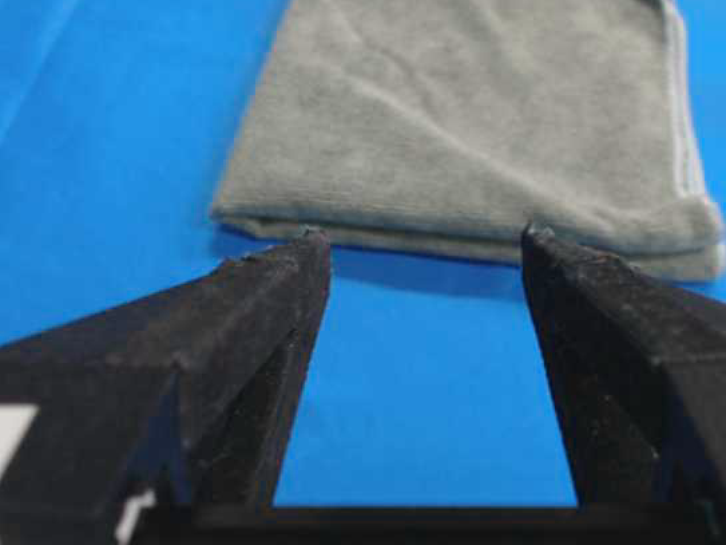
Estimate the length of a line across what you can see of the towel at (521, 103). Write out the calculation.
Physical span ≈ 22.5 cm
Edges: (261, 76), (690, 121)
Apparent span = √((690 − 261)² + (121 − 76)²) = 431 px
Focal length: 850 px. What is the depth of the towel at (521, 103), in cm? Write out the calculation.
Depth = focal length × physical span / apparent span = 850 × 22.5 / 431 = 44.4 cm
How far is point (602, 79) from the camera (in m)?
0.470
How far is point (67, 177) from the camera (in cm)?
39.2
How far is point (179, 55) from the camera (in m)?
0.462
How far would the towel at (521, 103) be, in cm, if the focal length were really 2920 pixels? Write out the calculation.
Depth = focal length × physical span / apparent span = 2920 × 22.5 / 431 = 152.4 cm
